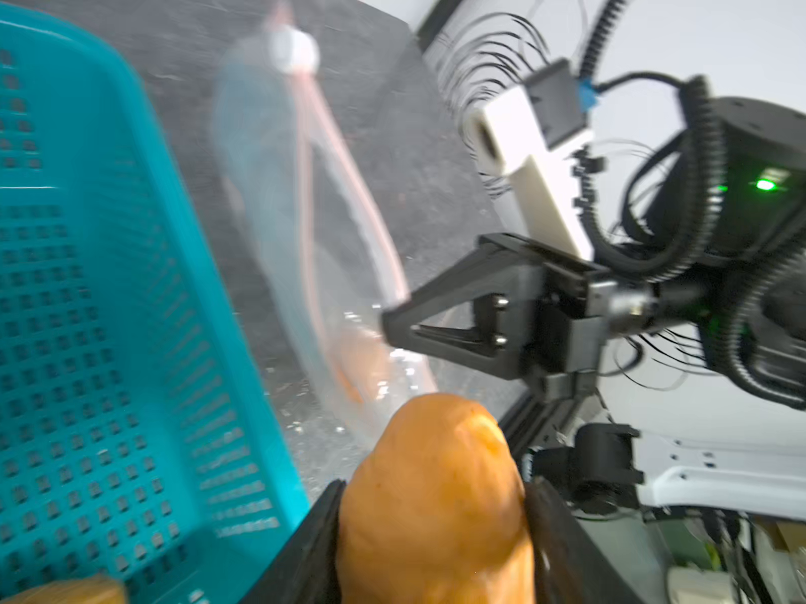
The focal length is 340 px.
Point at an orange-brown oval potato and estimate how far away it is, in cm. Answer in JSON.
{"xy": [432, 537], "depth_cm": 7.4}
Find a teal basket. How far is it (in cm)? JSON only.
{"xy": [123, 468], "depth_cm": 22.2}
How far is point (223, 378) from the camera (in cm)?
19.5
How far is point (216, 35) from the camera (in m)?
0.374
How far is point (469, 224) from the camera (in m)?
0.593
